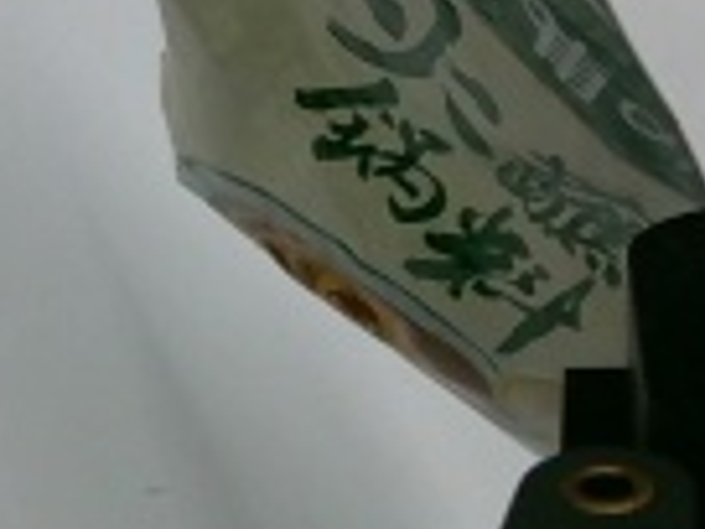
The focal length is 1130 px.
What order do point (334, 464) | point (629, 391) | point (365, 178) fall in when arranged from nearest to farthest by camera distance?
1. point (629, 391)
2. point (365, 178)
3. point (334, 464)

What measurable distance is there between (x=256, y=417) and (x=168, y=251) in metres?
0.051

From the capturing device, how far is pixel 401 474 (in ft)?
1.045

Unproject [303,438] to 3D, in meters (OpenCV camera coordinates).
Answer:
(-0.011, 0.047, 0.318)

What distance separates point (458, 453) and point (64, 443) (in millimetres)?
101

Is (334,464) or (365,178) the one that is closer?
(365,178)

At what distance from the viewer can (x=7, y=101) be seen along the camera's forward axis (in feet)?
1.083

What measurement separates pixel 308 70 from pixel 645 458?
71 mm

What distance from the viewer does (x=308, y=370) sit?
0.322 metres

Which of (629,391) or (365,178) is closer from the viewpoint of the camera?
(629,391)

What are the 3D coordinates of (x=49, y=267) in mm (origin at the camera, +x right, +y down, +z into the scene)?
(-76, 0, 321)

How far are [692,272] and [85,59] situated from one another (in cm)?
26.9

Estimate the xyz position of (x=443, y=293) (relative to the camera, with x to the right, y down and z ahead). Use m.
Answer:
(0.012, 0.004, 0.149)

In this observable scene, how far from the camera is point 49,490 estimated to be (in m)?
0.308

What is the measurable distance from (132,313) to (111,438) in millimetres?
33

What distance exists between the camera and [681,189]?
0.107 metres

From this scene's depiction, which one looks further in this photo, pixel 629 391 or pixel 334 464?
pixel 334 464

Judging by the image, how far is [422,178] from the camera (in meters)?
0.132

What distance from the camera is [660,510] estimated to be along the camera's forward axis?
0.067 meters

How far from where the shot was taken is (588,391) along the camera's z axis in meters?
0.094

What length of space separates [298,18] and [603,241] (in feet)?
0.132

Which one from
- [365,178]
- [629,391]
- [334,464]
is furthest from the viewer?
[334,464]

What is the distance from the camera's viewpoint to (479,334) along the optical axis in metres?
0.153
